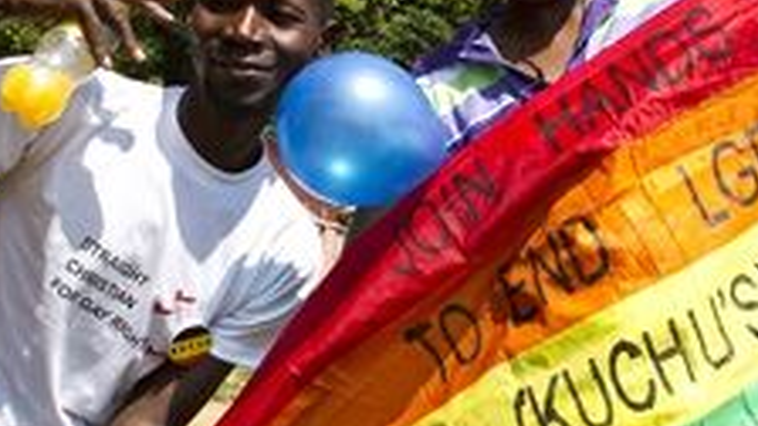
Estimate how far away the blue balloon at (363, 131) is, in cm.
312.5
